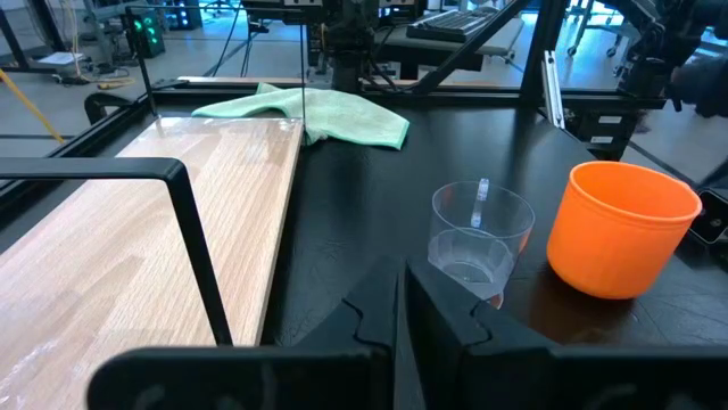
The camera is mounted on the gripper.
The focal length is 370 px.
Q1. Need the farther of the spot at (x=323, y=182) and the spot at (x=117, y=338) from the camera.
A1. spot at (x=323, y=182)

Q2. Which one is less deep in the scene, the spot at (x=278, y=268) or the spot at (x=656, y=148)?
A2. spot at (x=278, y=268)

Q3. Report the depth value at the spot at (x=626, y=371). Answer in metres. Just the number.
A3. 0.035

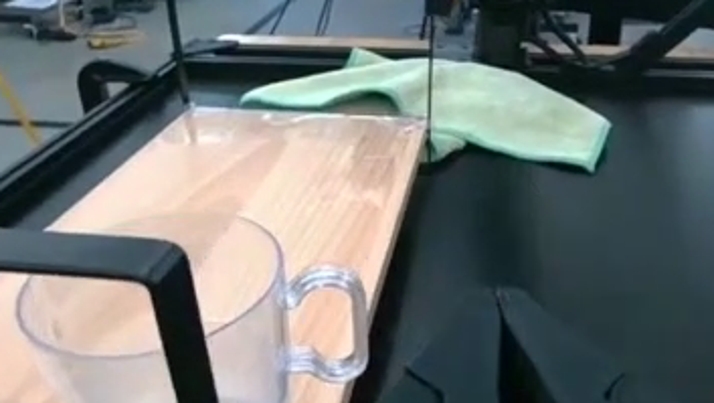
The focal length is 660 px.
Q4. Need the farther of the spot at (x=75, y=110) and the spot at (x=545, y=114) from the camera.
A4. spot at (x=75, y=110)

Q5. Which one is less deep in the scene, the spot at (x=684, y=373) or the spot at (x=31, y=43)?
A5. spot at (x=684, y=373)

Q6. Report the depth value at the spot at (x=688, y=122). Answer in metres. Just the number.
A6. 0.584

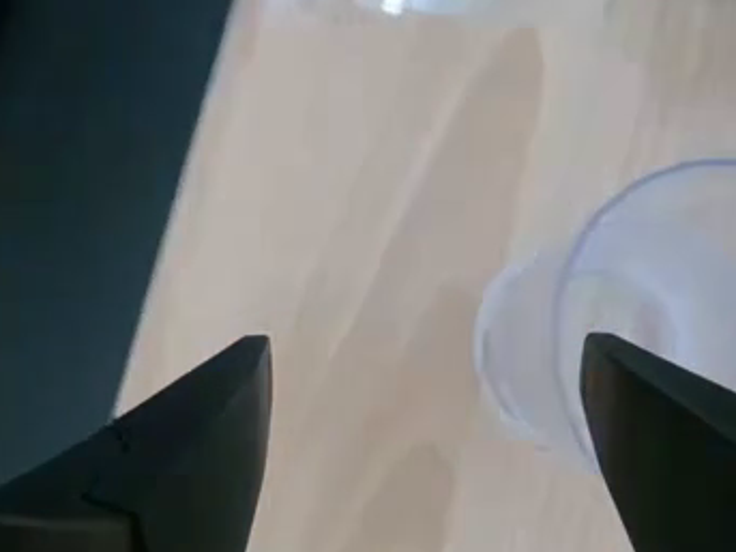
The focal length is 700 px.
Q7. Need the farther of the spot at (x=164, y=402) and the spot at (x=342, y=323) from the camera.
A7. spot at (x=342, y=323)

Q8. Which one is less deep in the scene, the spot at (x=301, y=7) or the spot at (x=619, y=480)?
A8. spot at (x=619, y=480)

Q9. Report the depth value at the spot at (x=687, y=432). Answer in metres. Just the number.
A9. 0.078

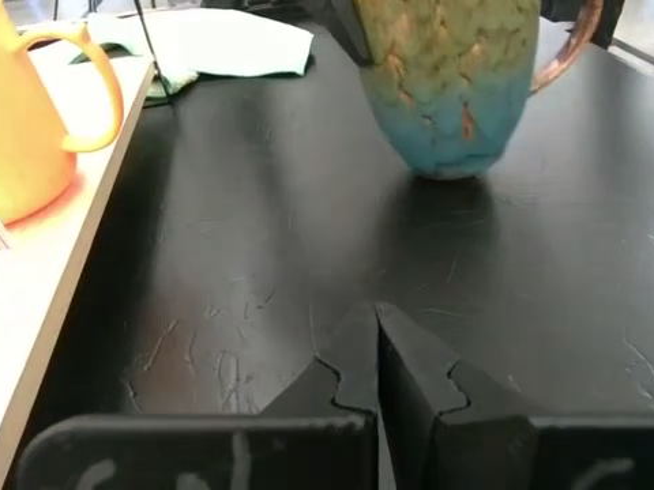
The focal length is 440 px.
Q10. Need the farther of the spot at (x=83, y=232) and the spot at (x=210, y=38) from the camera.
A10. spot at (x=210, y=38)

Q11. Which one is less deep in the scene, the spot at (x=481, y=95) or the spot at (x=583, y=173)?
A11. spot at (x=481, y=95)

Q12. Report the depth value at the spot at (x=292, y=78). Answer in metres. Just the number.
A12. 0.434

